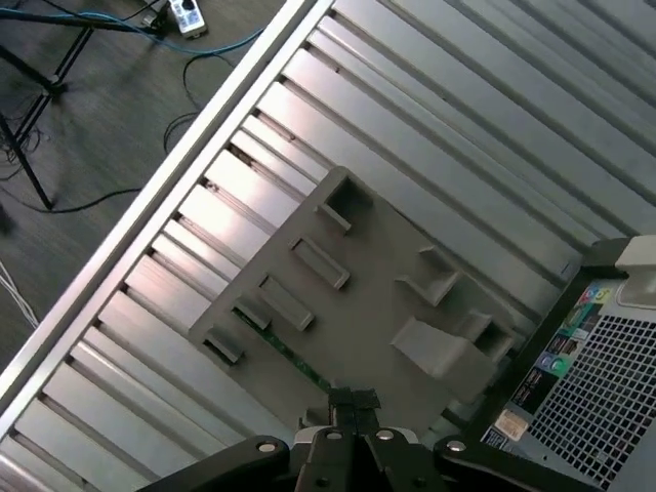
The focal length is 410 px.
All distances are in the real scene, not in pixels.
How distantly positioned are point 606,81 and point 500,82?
4.05 inches

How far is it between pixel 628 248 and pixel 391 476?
318 millimetres

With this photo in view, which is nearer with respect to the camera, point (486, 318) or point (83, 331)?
point (486, 318)

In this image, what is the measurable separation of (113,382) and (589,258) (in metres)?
0.436

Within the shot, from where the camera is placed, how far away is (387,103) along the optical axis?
1.238 ft

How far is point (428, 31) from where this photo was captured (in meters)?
0.380

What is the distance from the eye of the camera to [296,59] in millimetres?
375

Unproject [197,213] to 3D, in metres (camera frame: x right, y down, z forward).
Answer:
(-0.116, -0.035, 0.367)

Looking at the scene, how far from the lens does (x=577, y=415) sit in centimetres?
27.7

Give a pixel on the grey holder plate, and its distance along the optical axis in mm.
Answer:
[358, 296], 361 mm

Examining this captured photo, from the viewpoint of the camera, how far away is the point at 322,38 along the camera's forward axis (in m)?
0.377

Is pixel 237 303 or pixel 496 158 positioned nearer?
pixel 237 303

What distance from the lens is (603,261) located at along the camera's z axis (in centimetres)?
33.3

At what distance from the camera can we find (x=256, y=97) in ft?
1.222

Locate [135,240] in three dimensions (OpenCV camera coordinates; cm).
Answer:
(-17.1, -1.0, 36.4)

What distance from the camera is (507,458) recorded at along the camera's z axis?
0.106 metres

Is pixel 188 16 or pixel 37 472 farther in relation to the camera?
pixel 188 16

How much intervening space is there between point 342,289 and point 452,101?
0.674ft
